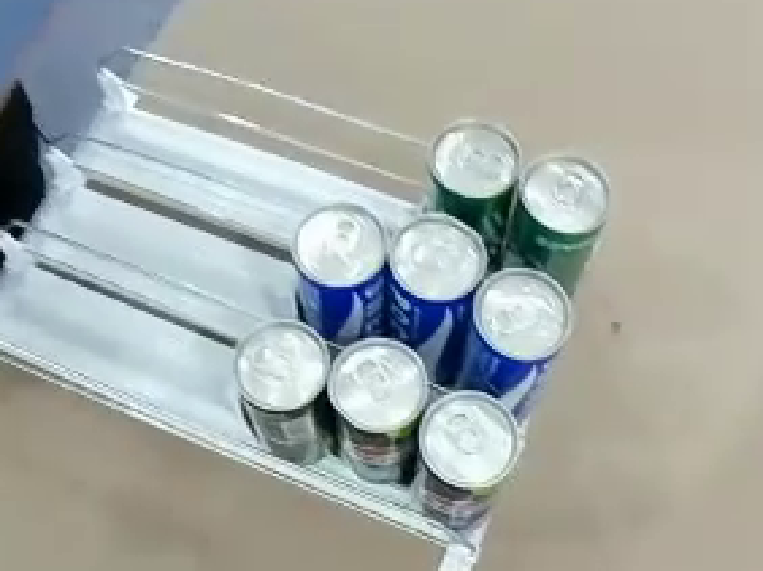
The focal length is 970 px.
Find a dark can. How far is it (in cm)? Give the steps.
Position in the image: (374, 377)
Endpoints: (331, 402), (421, 417)
Apparent size = sqrt((421 - 331)**2 + (417 - 402)**2) = 91 px
True size ~ 4.7 cm
Distance = focal length * true size / apparent size = 970 * 4.7 / 91 = 50.1 cm
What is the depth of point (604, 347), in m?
0.629
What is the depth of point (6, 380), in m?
0.659
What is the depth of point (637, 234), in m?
0.653
